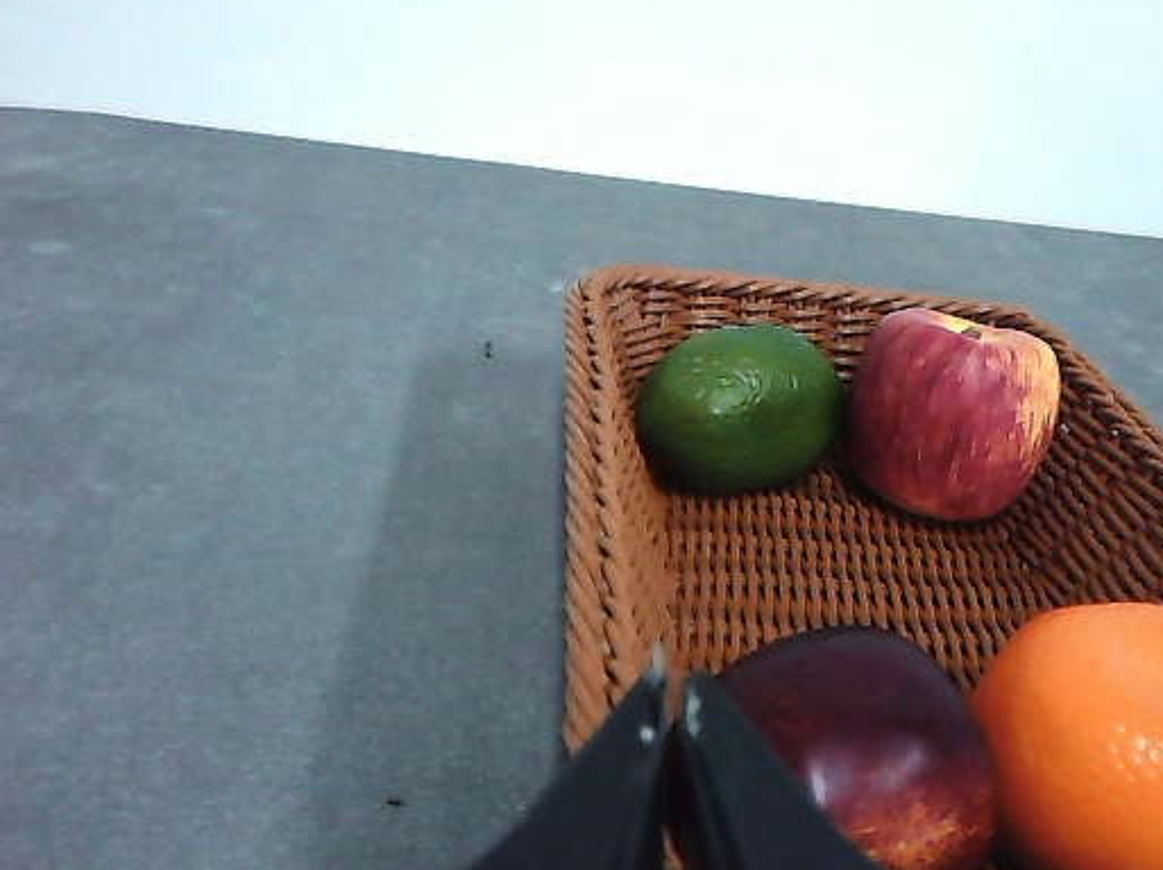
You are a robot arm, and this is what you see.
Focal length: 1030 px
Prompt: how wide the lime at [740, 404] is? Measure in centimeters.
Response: Approx. 7.1 cm.

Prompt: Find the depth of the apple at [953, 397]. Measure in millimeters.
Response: Approx. 337 mm.

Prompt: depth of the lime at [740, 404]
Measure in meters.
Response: Approx. 0.338 m.

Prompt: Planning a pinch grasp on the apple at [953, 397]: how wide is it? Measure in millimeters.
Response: Approx. 69 mm.

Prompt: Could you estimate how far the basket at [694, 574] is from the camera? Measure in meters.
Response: Approx. 0.329 m.

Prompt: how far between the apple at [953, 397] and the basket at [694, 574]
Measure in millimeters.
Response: Approx. 102 mm.

